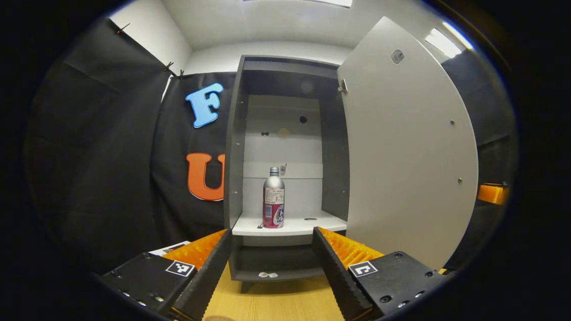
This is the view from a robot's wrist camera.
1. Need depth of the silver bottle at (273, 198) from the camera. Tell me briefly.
Roughly 41.0 centimetres from the viewpoint.
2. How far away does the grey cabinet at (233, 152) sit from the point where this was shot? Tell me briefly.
Approximately 41.2 centimetres.
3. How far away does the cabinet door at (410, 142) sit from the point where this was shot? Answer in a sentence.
It's about 21.9 centimetres away.
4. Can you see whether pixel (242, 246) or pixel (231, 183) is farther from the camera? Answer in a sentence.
Pixel (242, 246) is more distant.
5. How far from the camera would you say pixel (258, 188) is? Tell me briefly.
62.5 centimetres from the camera.
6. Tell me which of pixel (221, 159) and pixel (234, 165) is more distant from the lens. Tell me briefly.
Farther: pixel (221, 159)
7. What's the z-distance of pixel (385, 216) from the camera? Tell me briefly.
Looks like 26.7 centimetres.
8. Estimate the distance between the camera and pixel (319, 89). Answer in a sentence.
The camera is 59.9 centimetres from pixel (319, 89).
